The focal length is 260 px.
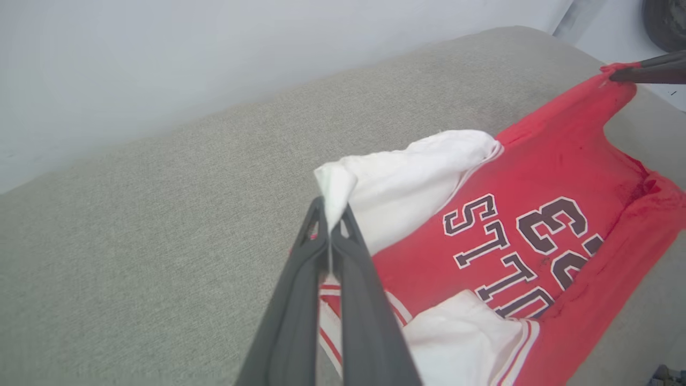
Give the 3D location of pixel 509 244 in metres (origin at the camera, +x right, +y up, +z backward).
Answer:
(0.164, -0.061, -0.256)

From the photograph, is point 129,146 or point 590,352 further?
point 129,146

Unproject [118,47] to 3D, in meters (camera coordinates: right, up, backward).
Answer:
(-0.360, 0.218, -0.405)

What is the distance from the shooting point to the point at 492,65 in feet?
1.472

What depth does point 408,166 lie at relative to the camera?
13.3 cm

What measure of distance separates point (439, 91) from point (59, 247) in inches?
19.84

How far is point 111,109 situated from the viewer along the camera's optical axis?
1.532 ft

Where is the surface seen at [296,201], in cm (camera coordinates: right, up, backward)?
(-4.9, -1.9, -28.2)

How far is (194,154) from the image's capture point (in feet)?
1.078

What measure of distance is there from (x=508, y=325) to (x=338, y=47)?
1.939ft

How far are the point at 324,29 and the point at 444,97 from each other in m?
0.316

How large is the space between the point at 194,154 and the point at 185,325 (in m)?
0.202

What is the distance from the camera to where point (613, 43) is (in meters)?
0.882

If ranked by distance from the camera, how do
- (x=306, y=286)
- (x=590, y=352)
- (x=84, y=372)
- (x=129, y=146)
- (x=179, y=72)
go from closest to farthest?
(x=306, y=286)
(x=84, y=372)
(x=590, y=352)
(x=129, y=146)
(x=179, y=72)

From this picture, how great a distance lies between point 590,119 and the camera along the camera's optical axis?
0.318m

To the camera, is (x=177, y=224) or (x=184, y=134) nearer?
(x=177, y=224)

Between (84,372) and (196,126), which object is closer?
(84,372)

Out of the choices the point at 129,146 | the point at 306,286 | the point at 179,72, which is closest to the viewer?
the point at 306,286

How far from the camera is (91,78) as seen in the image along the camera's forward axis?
41.7 centimetres

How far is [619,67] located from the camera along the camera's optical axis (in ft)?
0.957

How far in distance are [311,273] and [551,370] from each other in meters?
0.248

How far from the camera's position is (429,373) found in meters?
0.188

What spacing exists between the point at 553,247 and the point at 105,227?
46.0cm
